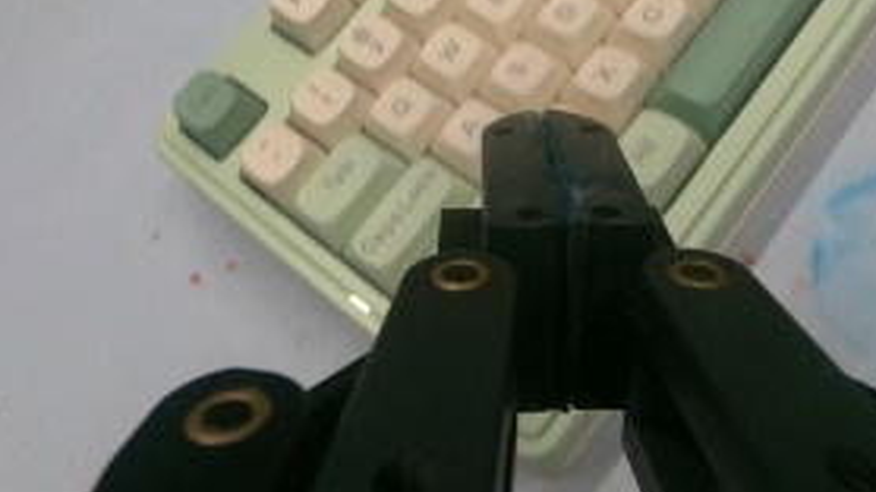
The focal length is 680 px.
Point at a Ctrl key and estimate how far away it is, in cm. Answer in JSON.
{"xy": [219, 108], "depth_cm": 17.6}
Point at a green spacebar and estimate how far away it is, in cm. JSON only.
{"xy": [738, 45], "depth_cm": 15.6}
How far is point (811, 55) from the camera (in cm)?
15.8
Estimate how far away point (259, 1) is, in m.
0.245
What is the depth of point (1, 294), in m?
0.219
